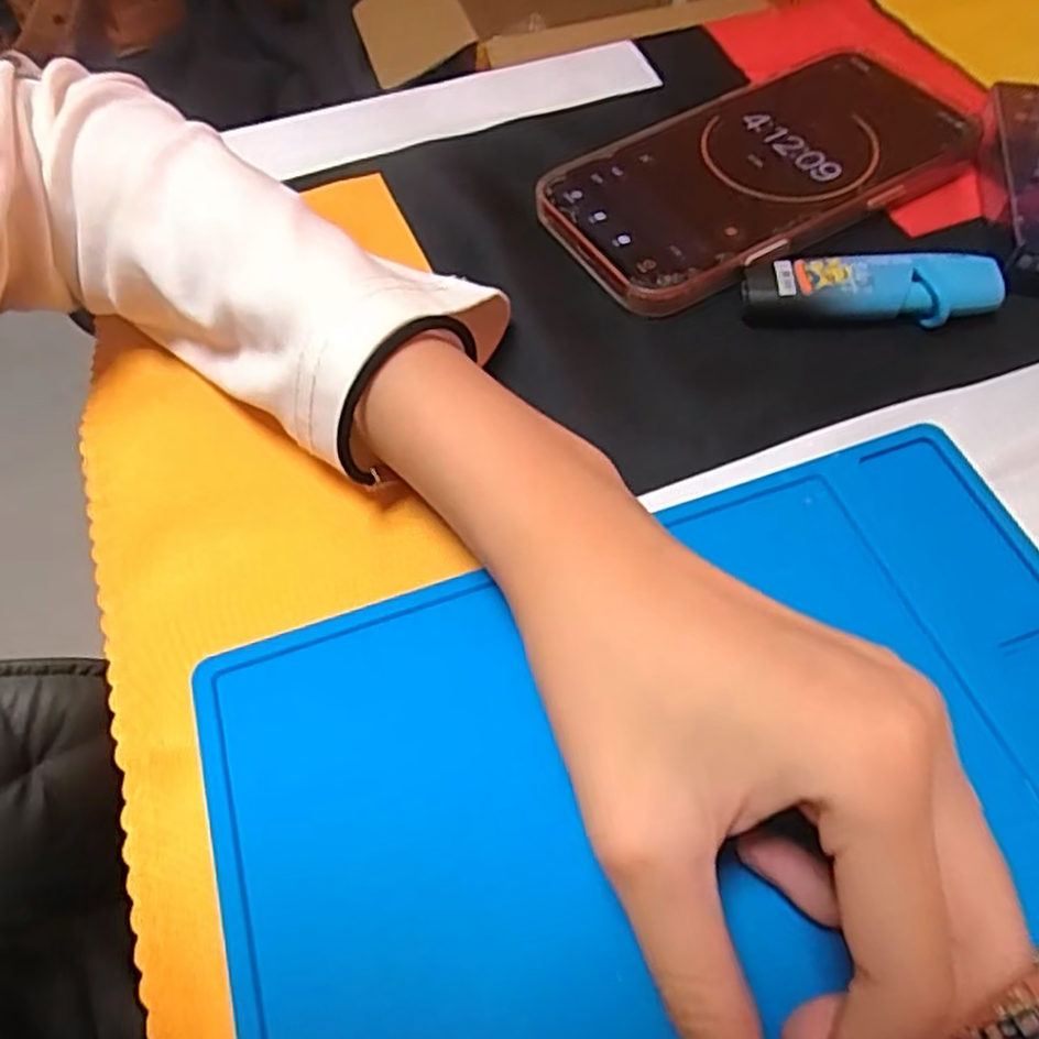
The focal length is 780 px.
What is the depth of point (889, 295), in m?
0.259
